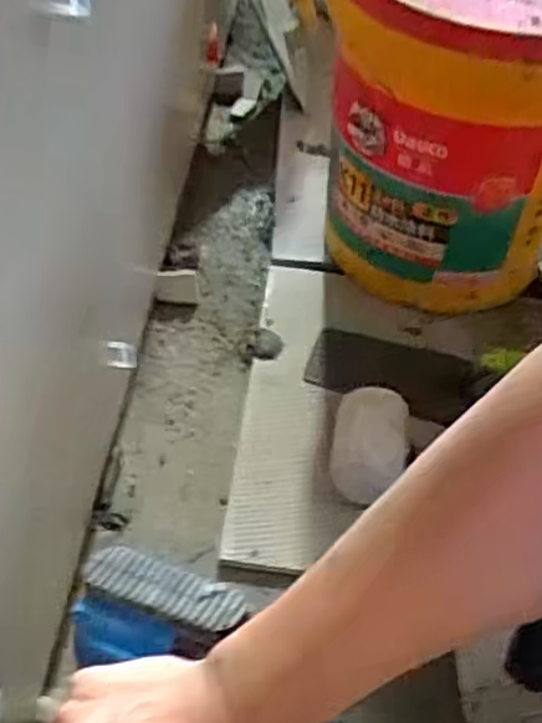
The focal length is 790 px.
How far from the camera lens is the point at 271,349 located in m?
0.869

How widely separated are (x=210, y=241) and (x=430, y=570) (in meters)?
0.724

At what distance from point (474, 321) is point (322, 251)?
0.207 metres

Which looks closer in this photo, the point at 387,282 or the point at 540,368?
the point at 540,368

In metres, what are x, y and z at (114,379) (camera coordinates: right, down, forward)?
(-0.145, 0.017, 0.750)

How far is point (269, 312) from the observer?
90.6 centimetres

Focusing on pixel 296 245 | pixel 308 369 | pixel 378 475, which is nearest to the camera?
pixel 378 475

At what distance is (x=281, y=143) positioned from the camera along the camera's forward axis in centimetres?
122.7

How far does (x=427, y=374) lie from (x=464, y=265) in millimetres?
128

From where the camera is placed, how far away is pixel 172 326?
90.1 cm

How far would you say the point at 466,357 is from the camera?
870mm

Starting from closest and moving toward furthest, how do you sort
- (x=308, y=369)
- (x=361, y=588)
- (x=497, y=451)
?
(x=497, y=451), (x=361, y=588), (x=308, y=369)

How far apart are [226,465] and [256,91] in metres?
0.730

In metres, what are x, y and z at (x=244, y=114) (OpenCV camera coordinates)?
(-0.039, -0.365, 1.191)

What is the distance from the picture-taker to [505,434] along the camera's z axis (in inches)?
12.17

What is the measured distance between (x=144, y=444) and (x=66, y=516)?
111mm

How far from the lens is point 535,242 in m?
0.880

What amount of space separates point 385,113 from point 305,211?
0.284 m

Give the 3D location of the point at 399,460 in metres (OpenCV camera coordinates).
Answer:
(0.116, 0.089, 0.709)

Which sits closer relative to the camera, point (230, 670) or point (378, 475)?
point (230, 670)

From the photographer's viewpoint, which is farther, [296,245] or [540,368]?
[296,245]

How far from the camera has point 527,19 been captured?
0.725m

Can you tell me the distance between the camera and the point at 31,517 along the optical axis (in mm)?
695
